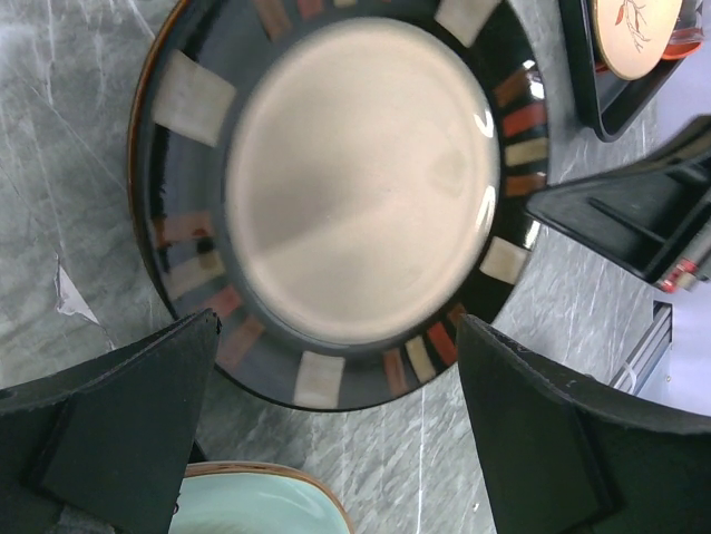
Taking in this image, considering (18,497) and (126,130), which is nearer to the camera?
(18,497)

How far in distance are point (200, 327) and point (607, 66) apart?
1.297 ft

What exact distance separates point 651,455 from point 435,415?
0.301 meters

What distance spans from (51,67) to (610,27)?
42.6 cm

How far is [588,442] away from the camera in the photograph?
6.6 centimetres

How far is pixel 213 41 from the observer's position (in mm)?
155

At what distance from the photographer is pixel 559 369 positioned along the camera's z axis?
9.5 cm

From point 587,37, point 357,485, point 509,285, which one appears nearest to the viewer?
point 509,285

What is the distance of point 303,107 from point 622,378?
1.970 feet

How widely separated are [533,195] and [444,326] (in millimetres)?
93

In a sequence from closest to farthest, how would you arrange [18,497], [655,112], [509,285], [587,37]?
[18,497], [509,285], [587,37], [655,112]

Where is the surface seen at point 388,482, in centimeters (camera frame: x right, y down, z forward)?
(2.4, 15.7, 31.6)

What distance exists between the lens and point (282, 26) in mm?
172

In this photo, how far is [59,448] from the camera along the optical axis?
70 mm

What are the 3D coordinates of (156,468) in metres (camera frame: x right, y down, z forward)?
(-0.048, 0.049, 0.104)

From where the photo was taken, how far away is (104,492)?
83 mm

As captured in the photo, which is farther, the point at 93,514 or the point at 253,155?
the point at 253,155

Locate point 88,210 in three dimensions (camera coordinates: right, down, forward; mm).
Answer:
(-105, -22, 170)

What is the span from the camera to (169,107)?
153 mm

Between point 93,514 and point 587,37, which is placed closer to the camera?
point 93,514

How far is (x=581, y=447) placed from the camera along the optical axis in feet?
0.222

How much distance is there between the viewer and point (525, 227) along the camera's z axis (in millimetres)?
263

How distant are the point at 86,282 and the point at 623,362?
64.4cm
